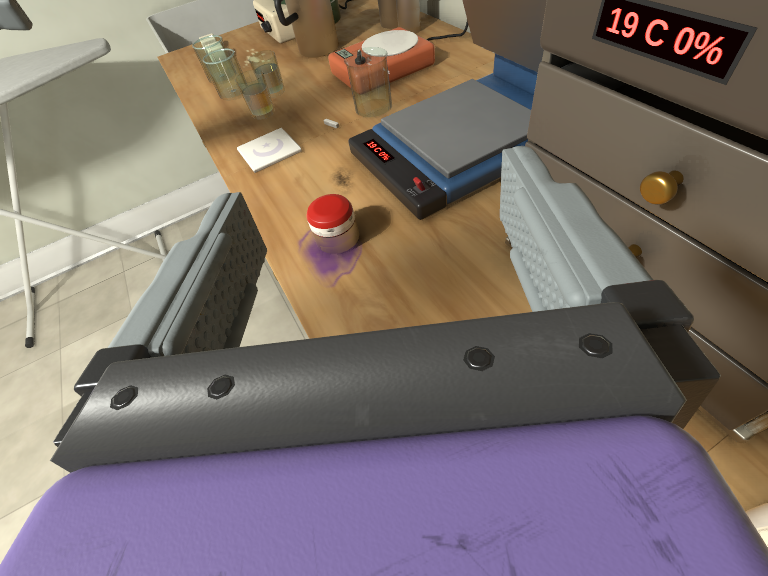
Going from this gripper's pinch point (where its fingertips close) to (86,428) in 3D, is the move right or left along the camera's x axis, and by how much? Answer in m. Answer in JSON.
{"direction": "left", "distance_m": 0.045}

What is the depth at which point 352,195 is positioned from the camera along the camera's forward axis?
0.611 m

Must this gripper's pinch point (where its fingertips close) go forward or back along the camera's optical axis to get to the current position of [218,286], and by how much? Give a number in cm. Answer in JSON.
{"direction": "back", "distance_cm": 3.1}

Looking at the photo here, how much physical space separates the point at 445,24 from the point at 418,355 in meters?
1.122

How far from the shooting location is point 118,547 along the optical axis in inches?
1.94

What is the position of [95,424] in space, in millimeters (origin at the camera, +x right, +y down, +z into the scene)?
(-48, 23, 65)

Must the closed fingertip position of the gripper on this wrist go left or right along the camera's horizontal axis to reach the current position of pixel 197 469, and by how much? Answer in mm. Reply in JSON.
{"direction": "left", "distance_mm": 23}

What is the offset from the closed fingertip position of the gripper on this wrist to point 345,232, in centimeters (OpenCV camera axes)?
(-4.7, -4.1, 36.3)

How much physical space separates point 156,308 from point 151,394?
0.129 feet

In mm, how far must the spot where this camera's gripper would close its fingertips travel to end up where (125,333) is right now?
92

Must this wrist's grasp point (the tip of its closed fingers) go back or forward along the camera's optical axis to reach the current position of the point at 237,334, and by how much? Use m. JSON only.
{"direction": "back", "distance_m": 0.027}

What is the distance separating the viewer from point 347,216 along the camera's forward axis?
0.502 metres

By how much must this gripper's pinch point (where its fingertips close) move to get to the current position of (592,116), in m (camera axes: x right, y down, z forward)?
(0.164, -0.100, 0.152)

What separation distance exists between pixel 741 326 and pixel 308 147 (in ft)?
2.125

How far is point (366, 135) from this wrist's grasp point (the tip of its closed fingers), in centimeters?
55.1

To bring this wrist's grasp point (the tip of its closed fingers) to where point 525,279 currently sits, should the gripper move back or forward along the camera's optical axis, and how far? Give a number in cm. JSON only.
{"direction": "back", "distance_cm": 3.0}

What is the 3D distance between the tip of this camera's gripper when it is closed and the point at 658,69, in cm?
23.3

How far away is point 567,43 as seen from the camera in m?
0.297

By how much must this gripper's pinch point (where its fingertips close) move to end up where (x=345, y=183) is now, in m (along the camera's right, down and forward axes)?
(-0.058, -0.137, 0.482)

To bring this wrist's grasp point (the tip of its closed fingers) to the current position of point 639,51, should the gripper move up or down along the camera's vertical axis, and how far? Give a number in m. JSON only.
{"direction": "up", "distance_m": 0.122}
